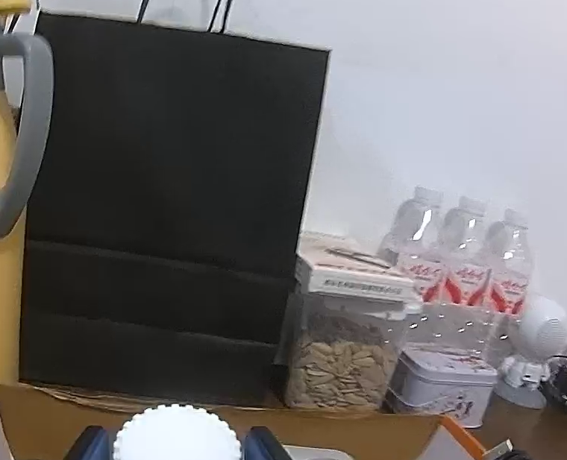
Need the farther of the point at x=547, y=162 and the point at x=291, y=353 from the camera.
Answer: the point at x=547, y=162
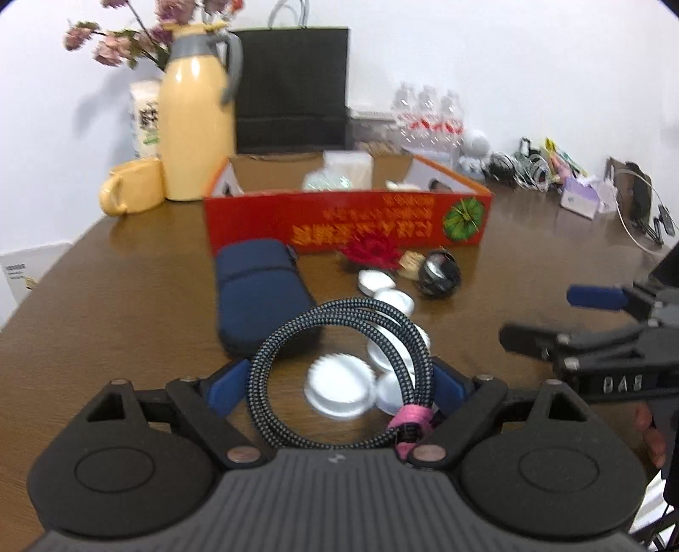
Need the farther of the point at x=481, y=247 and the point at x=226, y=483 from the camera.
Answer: the point at x=481, y=247
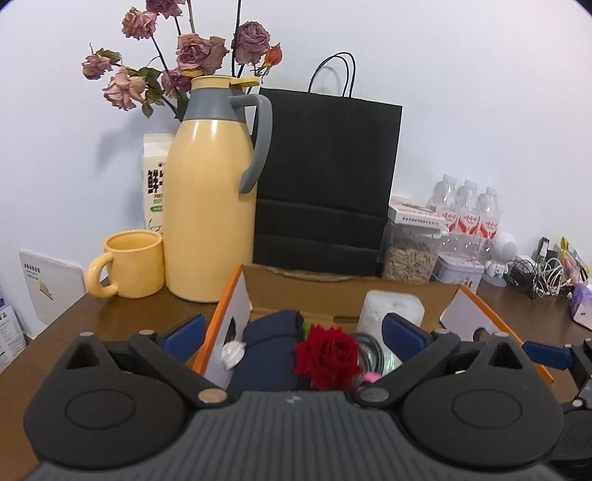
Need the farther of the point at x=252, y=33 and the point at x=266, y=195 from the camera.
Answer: the point at x=266, y=195
